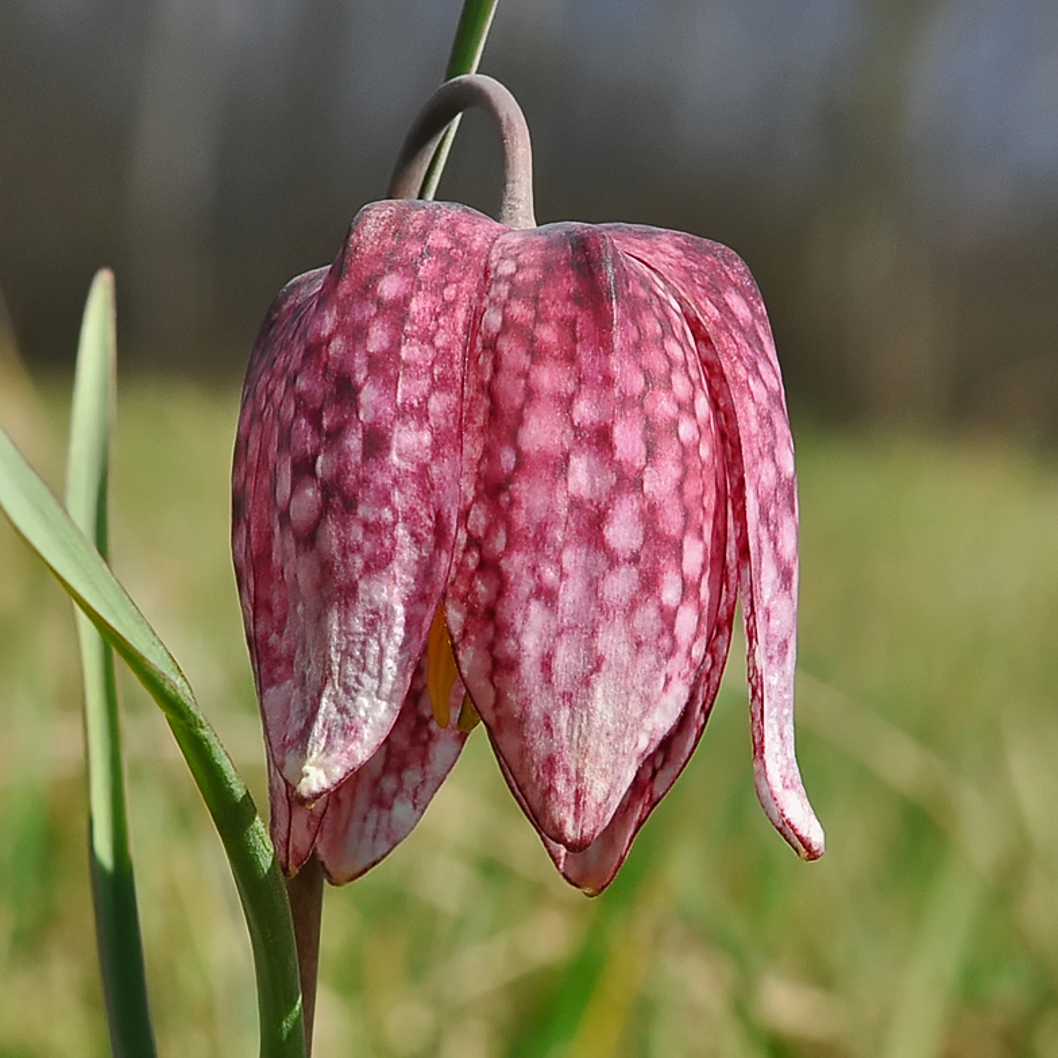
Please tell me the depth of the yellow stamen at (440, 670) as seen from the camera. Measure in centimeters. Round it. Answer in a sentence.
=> In camera coordinates, the yellow stamen at (440, 670) has a depth of 14 centimeters.
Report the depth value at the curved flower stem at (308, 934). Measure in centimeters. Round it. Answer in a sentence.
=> The distance from the camera to the curved flower stem at (308, 934) is 14 centimeters.
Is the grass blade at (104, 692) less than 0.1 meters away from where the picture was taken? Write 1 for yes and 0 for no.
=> 0
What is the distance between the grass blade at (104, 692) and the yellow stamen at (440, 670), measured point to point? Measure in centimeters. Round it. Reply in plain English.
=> Straight-line distance, the grass blade at (104, 692) to the yellow stamen at (440, 670): 2 centimeters.
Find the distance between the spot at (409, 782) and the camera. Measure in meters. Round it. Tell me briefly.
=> The spot at (409, 782) is at a depth of 0.15 meters.
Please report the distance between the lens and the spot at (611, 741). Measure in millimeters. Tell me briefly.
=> The depth of the spot at (611, 741) is 128 millimeters.
